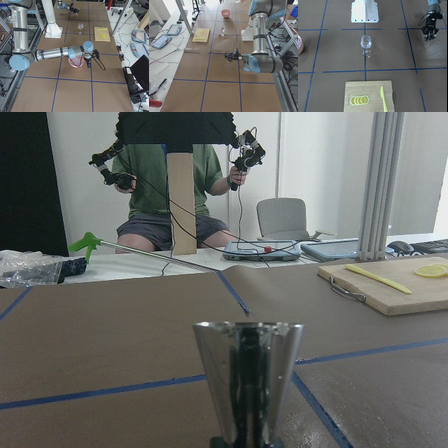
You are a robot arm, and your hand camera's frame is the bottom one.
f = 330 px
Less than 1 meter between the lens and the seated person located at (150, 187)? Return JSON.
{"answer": false}
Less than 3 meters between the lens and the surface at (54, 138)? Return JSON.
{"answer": true}
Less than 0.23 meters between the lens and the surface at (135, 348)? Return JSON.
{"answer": false}
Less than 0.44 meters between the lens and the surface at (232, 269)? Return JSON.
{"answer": false}
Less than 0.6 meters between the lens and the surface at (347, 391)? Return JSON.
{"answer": true}
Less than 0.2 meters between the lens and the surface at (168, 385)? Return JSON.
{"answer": false}
